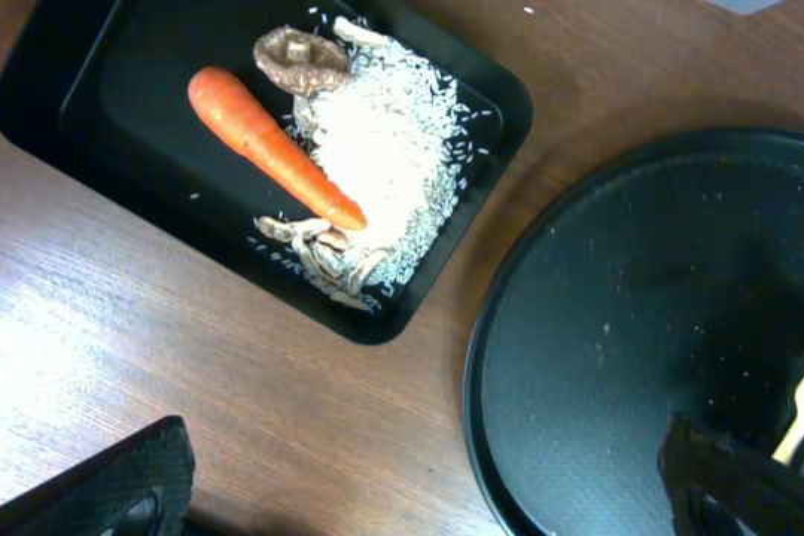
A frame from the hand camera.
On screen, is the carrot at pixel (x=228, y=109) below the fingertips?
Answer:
No.
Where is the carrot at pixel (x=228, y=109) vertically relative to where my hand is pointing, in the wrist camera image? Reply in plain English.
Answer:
Target offset 3.2cm up.
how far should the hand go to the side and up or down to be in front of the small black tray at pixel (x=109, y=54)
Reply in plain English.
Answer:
Just 20.3cm to the left and 6.1cm up.
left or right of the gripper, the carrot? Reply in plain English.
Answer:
The carrot? left.
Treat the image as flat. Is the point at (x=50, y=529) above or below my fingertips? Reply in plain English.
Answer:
In the image, the point at (x=50, y=529) is below the fingertips.
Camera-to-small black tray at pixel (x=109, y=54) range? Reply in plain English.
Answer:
Roughly 30.3cm from the viewpoint.
